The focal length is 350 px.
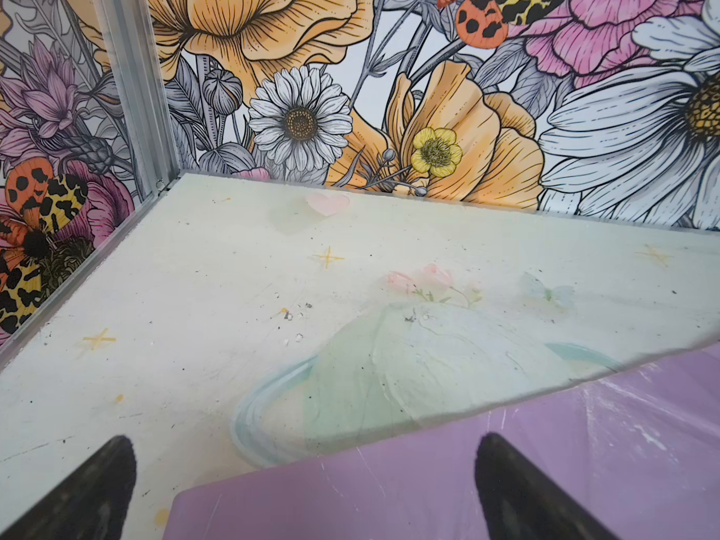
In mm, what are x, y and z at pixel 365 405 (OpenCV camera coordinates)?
(2, 81, 231)

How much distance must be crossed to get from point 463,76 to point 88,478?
1.422ft

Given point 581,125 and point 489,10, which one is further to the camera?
point 581,125

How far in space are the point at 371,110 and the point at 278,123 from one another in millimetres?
116

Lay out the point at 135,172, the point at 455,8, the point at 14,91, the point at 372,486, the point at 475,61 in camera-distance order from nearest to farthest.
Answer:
1. the point at 372,486
2. the point at 14,91
3. the point at 455,8
4. the point at 475,61
5. the point at 135,172

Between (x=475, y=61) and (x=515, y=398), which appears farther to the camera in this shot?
(x=475, y=61)

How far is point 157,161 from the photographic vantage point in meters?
0.436

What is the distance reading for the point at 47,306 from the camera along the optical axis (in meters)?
0.247

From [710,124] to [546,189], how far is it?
0.148 m

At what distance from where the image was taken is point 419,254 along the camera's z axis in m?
0.355

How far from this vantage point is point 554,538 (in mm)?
79

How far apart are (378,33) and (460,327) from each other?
0.291m

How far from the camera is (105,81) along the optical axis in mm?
345

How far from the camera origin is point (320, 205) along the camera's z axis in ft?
1.314

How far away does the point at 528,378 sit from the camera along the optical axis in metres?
0.267

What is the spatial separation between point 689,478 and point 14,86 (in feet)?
1.736

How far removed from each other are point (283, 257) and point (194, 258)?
0.083m

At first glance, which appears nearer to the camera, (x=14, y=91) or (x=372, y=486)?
(x=372, y=486)

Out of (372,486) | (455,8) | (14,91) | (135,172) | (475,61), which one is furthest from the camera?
(135,172)

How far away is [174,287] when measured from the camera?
280 mm

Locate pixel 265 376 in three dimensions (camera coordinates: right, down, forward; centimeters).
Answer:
(-6.5, 6.8, 23.4)

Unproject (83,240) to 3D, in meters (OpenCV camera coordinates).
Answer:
(-0.301, -0.029, 0.340)

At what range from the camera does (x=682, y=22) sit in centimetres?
36.0
